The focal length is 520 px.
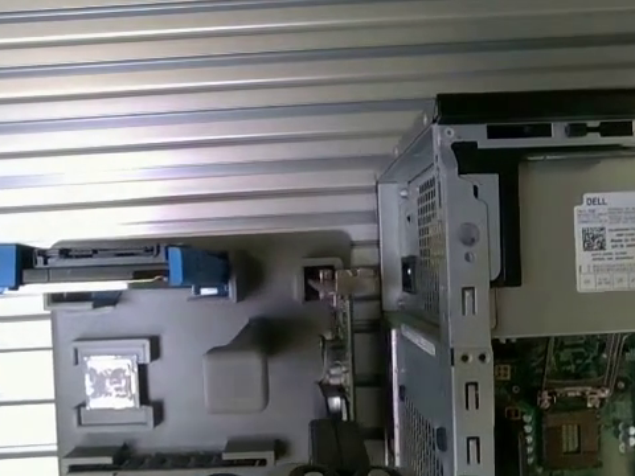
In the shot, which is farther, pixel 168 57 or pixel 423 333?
pixel 168 57

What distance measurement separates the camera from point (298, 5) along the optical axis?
38.9 centimetres

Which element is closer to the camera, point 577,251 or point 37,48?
point 577,251

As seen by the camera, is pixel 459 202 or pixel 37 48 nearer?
pixel 459 202

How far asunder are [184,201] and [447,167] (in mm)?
221

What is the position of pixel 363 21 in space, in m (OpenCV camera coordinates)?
(0.033, -0.156, 0.390)

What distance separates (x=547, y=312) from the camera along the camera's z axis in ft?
0.739

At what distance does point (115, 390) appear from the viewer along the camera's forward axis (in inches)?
13.72

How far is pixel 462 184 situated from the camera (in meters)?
0.212

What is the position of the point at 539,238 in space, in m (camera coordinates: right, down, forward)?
(0.095, 0.001, 0.227)

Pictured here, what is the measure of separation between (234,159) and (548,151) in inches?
8.75

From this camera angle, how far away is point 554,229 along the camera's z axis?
8.96 inches

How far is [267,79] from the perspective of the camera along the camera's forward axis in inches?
15.15

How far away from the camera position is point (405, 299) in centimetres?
34.7

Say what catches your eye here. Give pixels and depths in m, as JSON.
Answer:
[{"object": "ram", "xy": [172, 455], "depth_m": 0.356}]

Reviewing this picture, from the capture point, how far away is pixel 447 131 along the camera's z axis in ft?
0.715

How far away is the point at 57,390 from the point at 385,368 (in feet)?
0.765

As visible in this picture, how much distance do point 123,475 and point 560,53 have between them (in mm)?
436
